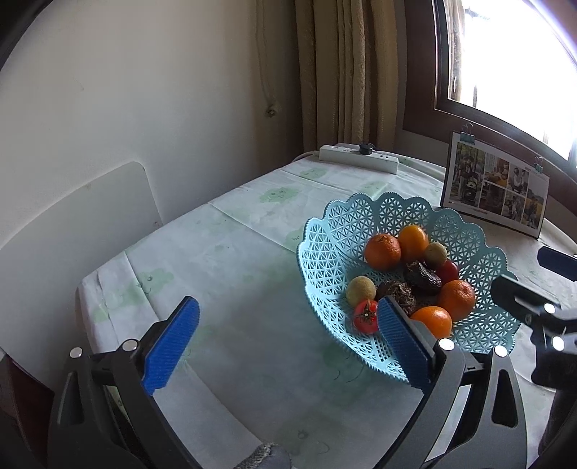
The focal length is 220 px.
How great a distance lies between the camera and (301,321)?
176mm

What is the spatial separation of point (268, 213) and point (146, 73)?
496 mm

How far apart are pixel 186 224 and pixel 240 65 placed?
0.57m

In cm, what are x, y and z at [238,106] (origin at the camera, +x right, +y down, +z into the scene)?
(-15.2, -41.4, 60.9)

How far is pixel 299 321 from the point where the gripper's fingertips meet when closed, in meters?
0.06

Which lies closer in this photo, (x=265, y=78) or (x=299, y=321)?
(x=299, y=321)

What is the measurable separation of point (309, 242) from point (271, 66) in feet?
2.42

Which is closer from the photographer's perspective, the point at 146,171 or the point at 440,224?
the point at 440,224

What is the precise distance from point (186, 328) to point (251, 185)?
1.074 feet

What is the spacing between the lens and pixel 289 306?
0.620ft

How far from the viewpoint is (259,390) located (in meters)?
0.13

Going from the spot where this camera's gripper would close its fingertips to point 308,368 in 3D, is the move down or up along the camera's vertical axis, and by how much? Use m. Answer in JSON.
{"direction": "down", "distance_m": 0.063}

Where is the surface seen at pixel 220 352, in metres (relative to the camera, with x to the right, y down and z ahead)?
(-0.053, 0.092, 0.153)

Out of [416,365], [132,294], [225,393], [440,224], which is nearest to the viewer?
[416,365]

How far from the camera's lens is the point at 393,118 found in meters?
0.65

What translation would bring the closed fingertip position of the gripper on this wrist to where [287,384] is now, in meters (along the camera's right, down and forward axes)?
(0.001, 0.071, 0.003)

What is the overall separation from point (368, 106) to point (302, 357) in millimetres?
784

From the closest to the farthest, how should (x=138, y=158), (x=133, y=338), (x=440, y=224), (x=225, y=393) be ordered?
(x=225, y=393) → (x=133, y=338) → (x=440, y=224) → (x=138, y=158)

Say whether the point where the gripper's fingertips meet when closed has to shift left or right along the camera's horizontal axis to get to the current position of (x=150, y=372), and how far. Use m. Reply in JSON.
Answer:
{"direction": "left", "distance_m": 0.048}

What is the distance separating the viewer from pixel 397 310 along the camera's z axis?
8.8 centimetres

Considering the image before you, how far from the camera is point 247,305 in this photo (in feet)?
0.63

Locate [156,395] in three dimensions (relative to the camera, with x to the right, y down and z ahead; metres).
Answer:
(-0.100, 0.123, 0.114)

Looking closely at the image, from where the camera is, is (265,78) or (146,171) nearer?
(146,171)

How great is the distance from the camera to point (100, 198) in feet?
1.30

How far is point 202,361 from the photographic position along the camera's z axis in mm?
145

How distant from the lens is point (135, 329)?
0.529 ft

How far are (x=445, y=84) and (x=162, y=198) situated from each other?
3.646ft
